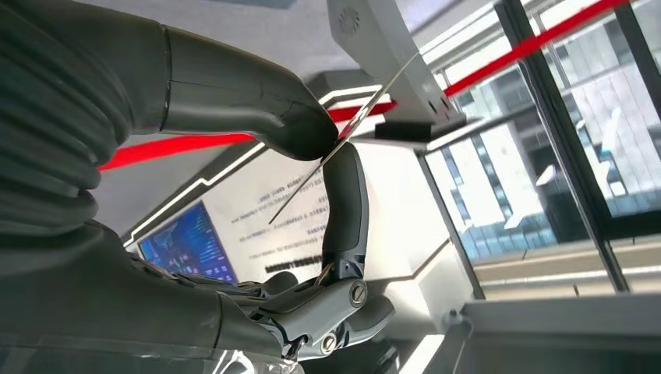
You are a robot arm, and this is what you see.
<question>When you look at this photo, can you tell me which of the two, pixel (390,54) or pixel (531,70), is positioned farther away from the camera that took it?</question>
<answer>Pixel (531,70)</answer>
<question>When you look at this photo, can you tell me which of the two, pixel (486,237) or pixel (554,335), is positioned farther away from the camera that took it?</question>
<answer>Pixel (486,237)</answer>
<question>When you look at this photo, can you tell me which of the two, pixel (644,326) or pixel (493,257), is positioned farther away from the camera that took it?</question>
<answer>Pixel (493,257)</answer>
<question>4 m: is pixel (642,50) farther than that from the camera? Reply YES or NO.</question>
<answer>NO</answer>
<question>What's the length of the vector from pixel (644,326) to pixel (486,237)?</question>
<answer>~1.35 m</answer>
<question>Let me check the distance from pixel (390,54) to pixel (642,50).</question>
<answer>~2.33 m</answer>
